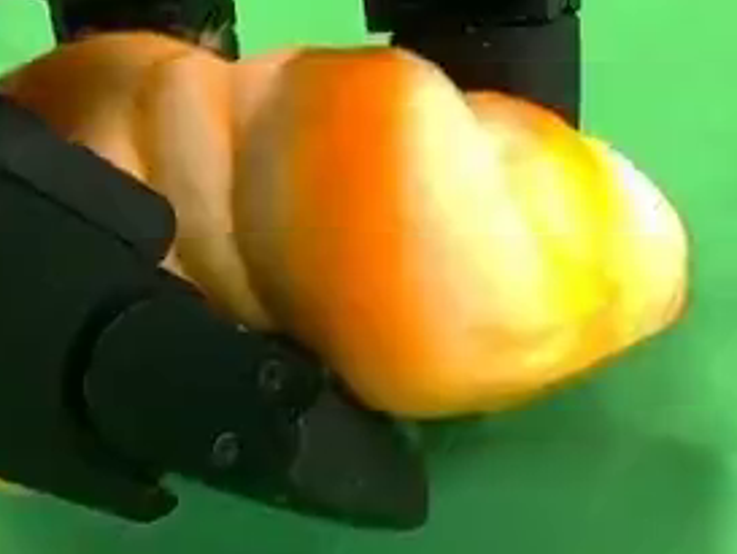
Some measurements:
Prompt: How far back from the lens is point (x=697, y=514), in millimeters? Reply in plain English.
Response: Approximately 146 millimeters.

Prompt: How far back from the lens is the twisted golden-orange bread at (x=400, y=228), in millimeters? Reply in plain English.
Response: Approximately 110 millimeters.

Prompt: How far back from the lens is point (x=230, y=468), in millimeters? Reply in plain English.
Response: Approximately 101 millimeters.

